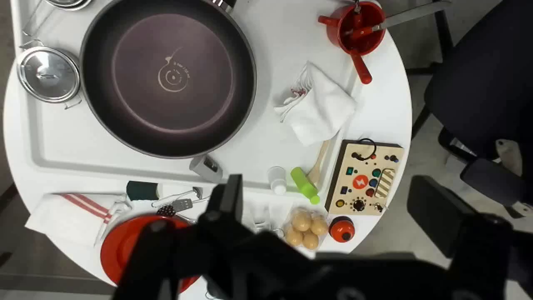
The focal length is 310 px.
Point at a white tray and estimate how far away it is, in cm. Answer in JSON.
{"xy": [71, 146], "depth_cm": 64.4}
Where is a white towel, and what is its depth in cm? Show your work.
Position in the image: (317, 111)
Edge pixels: (294, 130), (334, 82)
Apparent size = sqrt((334 - 294)^2 + (130 - 82)^2) = 62 px
True size ≈ 13.2 cm
Depth = focal length * true size / apparent size = 310 * 13.2 / 62 = 66.0 cm
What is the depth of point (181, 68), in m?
0.608
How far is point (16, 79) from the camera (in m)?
0.581
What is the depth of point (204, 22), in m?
0.577
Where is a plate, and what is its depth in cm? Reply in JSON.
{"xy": [123, 236], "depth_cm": 73.3}
